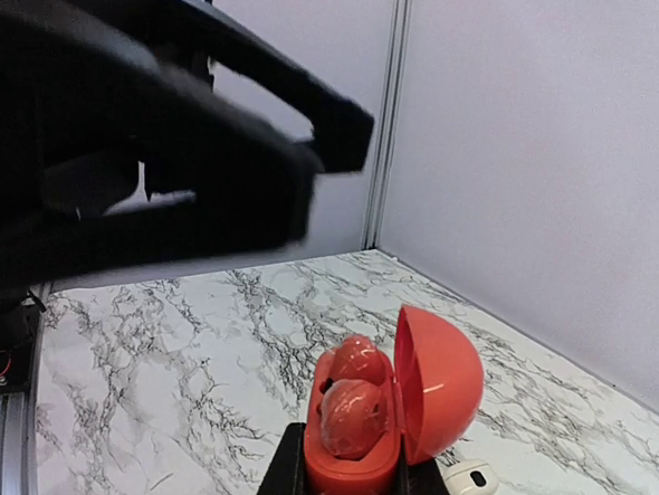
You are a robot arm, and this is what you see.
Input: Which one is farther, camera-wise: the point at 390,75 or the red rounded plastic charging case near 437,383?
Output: point at 390,75
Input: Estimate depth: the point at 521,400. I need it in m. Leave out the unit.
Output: 0.434
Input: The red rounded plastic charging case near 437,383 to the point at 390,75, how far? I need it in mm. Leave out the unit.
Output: 902
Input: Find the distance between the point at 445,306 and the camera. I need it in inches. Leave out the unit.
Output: 26.4
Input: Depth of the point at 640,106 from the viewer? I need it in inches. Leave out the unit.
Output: 16.2
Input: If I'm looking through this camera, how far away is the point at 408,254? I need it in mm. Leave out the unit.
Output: 874
